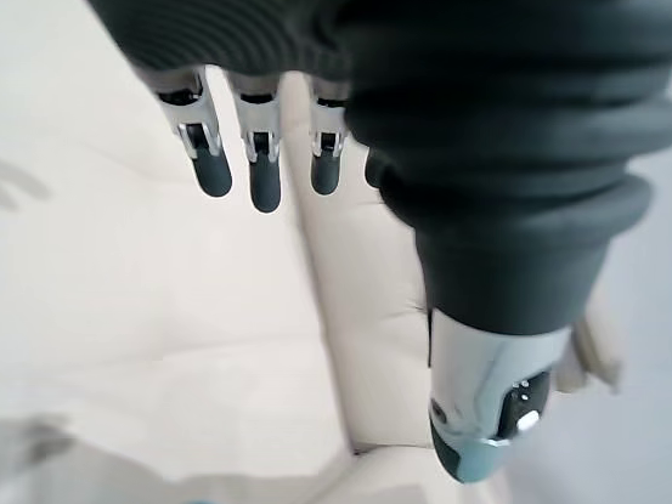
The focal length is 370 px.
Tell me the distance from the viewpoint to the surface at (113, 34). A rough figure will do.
It's about 3 in away.

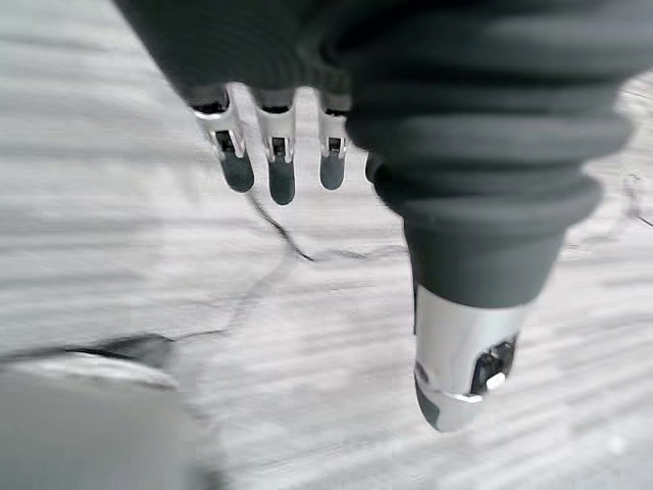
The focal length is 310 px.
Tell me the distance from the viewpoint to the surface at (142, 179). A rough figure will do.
It's about 21 in away.

